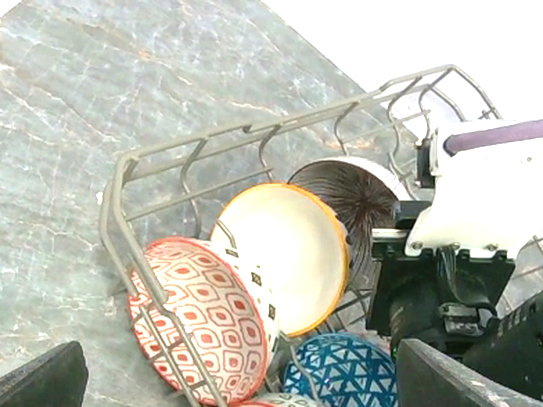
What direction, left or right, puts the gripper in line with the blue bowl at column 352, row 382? Right
